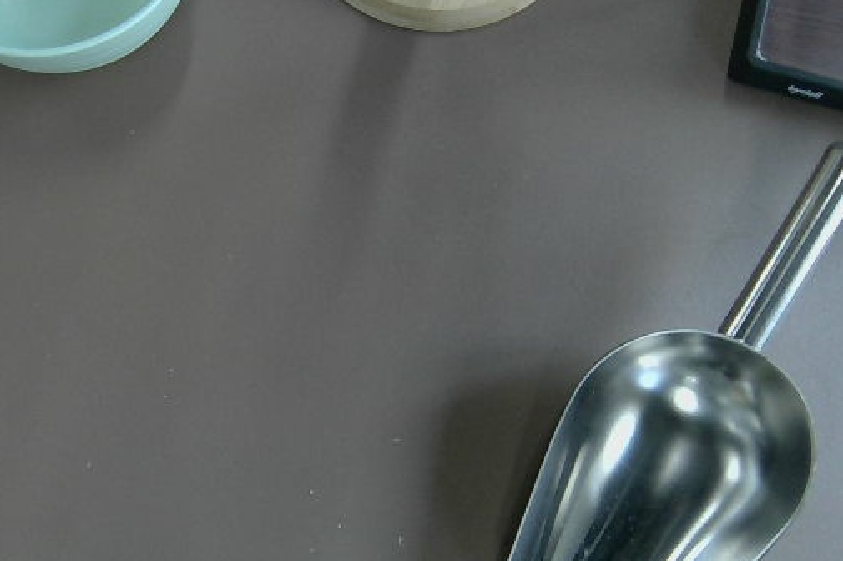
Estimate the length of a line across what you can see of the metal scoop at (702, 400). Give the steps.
Physical size ≈ 8.6 cm
Edge pixels: (635, 340), (804, 492)
Apparent size = sqrt((804 - 635)^2 + (492 - 340)^2) = 227 px
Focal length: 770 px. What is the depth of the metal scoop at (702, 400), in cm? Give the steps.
Distance from the camera = focal length * physical size / apparent size = 770 * 8.6 / 227 = 29.2 cm
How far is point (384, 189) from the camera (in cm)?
36.2
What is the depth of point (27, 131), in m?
0.367
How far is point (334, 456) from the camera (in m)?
0.340
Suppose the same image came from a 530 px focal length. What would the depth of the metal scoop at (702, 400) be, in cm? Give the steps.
Distance from the camera = focal length * physical size / apparent size = 530 * 8.6 / 227 = 20.1 cm
